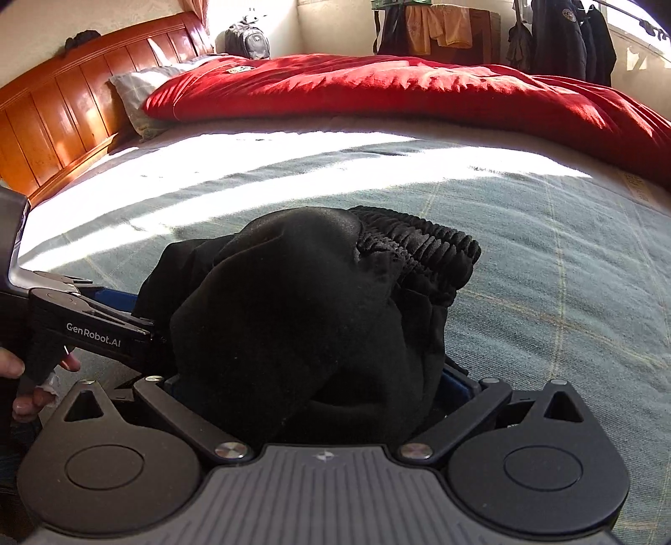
For the point at <117, 147> and the point at <253, 325>, whose distance to the camera is larger?
Answer:
The point at <117, 147>
what depth is the point at <529, 56> at
[cm]
Answer:
105.2 cm
How far off is the point at <134, 260> from whoever took this picture in cm?
Answer:
36.0 cm
Please report the distance between the lens and the point at <159, 57>. [cm]
Answer:
102.9 cm
Any idea how far the point at <225, 39> is from the point at <352, 66> in cm?
Answer:
126.9 cm
Give an estimate of the distance between the point at <159, 57> and the point at <529, 56>. [cm]
Answer:
188.8 cm
Could you figure out which of the point at <352, 66> and the point at <225, 39> is farther away?
Answer:
The point at <225, 39>
